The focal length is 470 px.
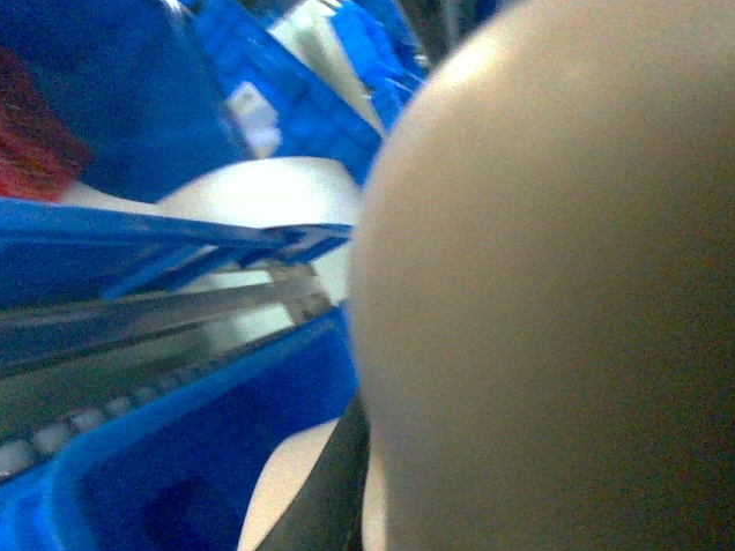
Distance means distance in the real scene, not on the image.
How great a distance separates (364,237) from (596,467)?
40 mm

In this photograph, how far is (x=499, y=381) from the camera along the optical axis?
0.054m

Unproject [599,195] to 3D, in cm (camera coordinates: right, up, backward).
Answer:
(2.5, 0.9, -5.1)

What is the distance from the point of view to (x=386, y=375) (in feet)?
0.212

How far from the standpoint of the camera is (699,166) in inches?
1.92

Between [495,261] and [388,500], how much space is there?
0.126 feet

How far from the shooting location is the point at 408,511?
64 mm

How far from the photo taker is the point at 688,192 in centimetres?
4.9

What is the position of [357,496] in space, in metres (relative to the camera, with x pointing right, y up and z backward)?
(-0.001, -0.032, -0.067)

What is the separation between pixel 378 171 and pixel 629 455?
0.047 metres

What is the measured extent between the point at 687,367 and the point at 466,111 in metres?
0.038

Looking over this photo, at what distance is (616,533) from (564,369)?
1.8 centimetres

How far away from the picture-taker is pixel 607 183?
50mm

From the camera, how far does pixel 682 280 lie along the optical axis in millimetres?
48

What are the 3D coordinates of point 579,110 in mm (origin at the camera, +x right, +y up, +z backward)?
(23, 18, -51)

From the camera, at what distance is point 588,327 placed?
5.0cm

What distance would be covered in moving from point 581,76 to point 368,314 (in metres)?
0.039

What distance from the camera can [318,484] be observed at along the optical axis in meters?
0.070
